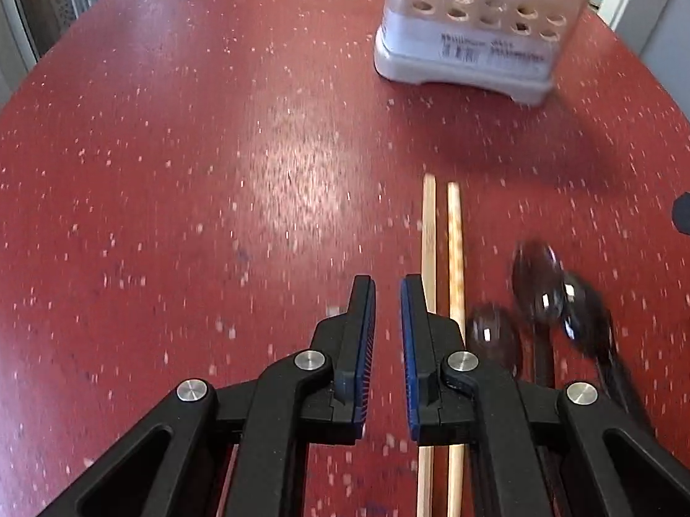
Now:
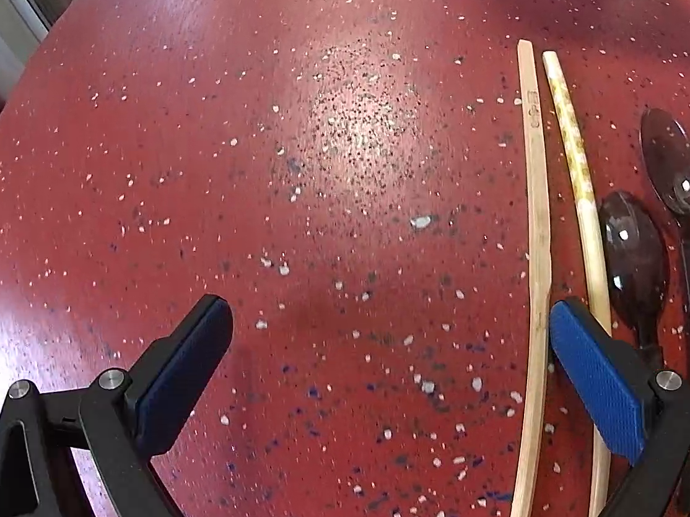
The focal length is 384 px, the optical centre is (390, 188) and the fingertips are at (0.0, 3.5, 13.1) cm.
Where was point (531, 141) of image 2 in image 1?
[425, 259]
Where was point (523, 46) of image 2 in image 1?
[428, 180]
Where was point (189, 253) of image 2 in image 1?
[160, 311]
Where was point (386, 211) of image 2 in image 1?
[308, 301]
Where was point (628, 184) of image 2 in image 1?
[498, 295]
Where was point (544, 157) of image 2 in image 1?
[434, 272]
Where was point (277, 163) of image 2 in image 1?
[232, 252]
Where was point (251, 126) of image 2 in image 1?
[214, 217]
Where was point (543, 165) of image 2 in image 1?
[431, 278]
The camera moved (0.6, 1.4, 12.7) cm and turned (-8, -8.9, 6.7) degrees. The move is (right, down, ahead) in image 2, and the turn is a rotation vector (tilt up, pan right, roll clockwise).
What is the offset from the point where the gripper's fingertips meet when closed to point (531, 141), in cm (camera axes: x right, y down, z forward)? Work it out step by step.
Match in image 1: (425, 259)
Lens distortion: too large to triangulate
Depth ~ 14.6 cm
Right of the camera ~ 5.7 cm
Down from the camera ~ -1.9 cm
From the fingertips = (right, down, depth) - fingertips = (5.7, -1.9, 14.6) - (0.0, 3.5, 13.1) = (5.7, -5.4, 1.5) cm
Is that point where the fingertips would close? no
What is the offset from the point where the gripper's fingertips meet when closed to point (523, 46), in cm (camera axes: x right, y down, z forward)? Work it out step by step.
Match in image 1: (428, 180)
Lens distortion: too large to triangulate
Depth ~ 17.3 cm
Right of the camera ~ 6.6 cm
Down from the camera ~ -7.1 cm
From the fingertips = (right, down, depth) - fingertips = (6.6, -7.1, 17.3) - (0.0, 3.5, 13.1) = (6.6, -10.6, 4.2) cm
Is that point where the fingertips would close? no
